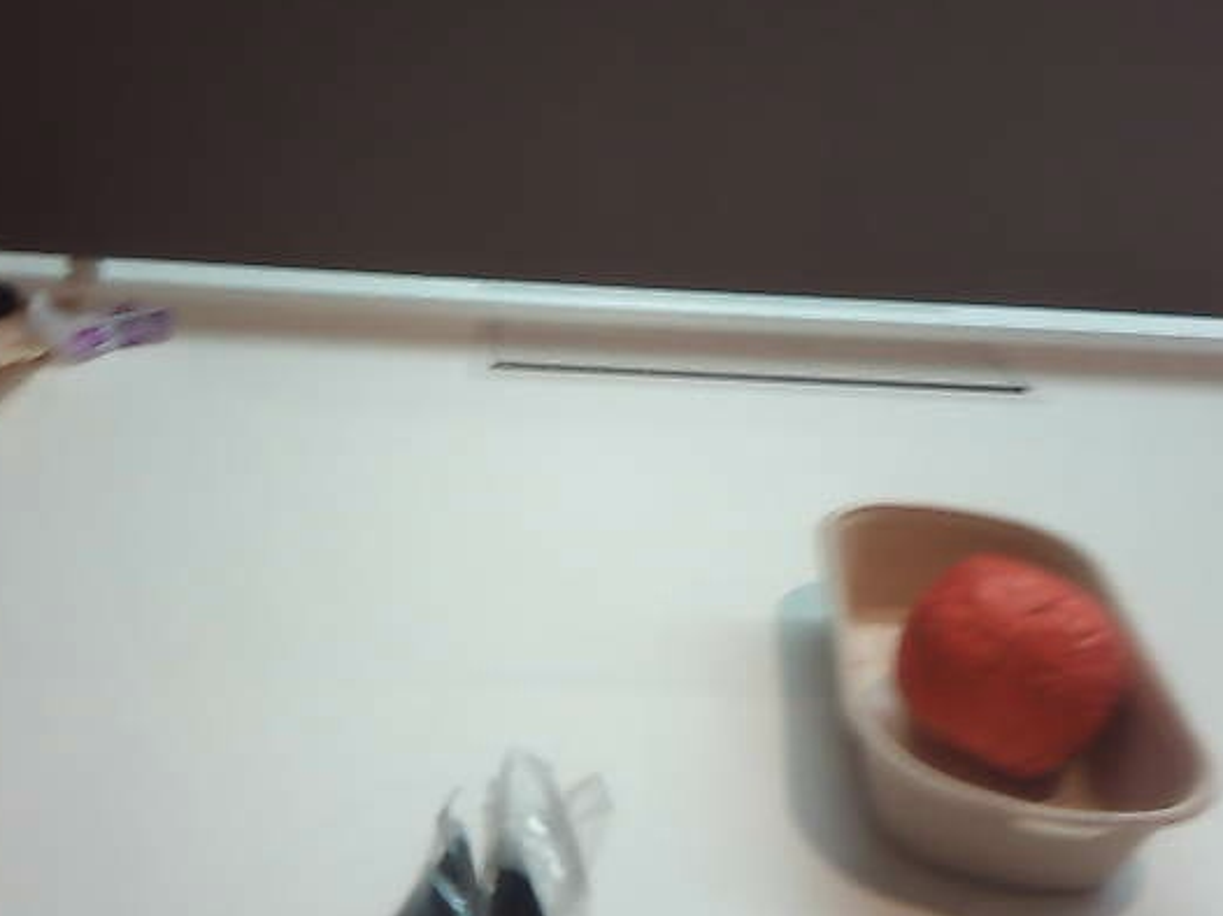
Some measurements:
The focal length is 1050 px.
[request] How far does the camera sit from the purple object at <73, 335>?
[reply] 69.9 centimeters.
